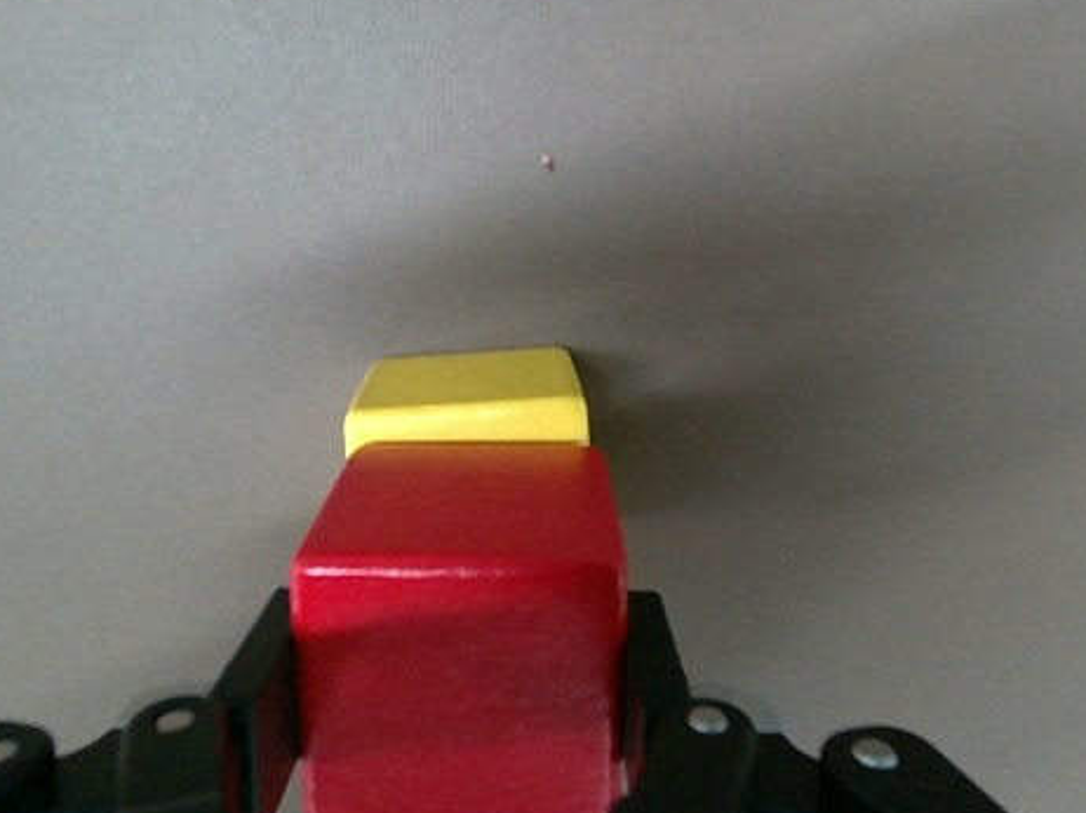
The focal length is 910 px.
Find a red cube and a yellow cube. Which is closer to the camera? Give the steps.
Red cube: at (459, 583), depth ≈ 13.3 cm
Yellow cube: at (485, 395), depth ≈ 19.1 cm
Compare the depths: 13.3 < 19.1
Closer: red cube
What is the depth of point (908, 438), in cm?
23.4
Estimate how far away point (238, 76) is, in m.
0.208
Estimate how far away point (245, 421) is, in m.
0.223
